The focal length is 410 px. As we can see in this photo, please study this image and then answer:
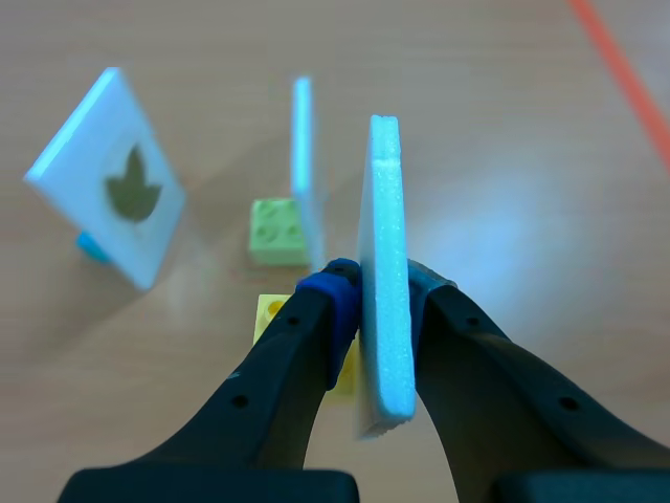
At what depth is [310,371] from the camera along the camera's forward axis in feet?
0.286

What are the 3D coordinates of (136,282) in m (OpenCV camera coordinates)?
(-0.101, 0.012, 0.206)

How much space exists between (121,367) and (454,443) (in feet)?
0.552

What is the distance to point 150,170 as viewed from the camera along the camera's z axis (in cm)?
19.8

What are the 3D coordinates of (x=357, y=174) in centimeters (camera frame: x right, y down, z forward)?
(1.2, -5.2, 25.5)

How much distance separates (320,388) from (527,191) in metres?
0.208

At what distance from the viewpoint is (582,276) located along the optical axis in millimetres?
229

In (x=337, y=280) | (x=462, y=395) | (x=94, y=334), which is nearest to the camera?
(x=462, y=395)

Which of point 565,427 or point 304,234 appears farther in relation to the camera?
point 304,234

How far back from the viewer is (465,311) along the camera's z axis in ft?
0.305

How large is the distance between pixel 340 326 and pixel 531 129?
240 mm

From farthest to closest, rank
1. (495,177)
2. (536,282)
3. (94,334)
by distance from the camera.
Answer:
(495,177) > (536,282) > (94,334)

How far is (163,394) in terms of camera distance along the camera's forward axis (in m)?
0.192

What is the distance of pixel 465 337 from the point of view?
8.4 cm

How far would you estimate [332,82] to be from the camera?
29.0 centimetres

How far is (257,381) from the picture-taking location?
0.232 ft

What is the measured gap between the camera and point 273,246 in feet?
0.676

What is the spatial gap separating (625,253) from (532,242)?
5.5cm

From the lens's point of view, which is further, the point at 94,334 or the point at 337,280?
the point at 94,334

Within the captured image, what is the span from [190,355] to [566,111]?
29.0 centimetres

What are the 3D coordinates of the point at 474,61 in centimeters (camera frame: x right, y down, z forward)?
(10.2, -14.8, 30.6)

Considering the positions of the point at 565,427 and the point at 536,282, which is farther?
the point at 536,282
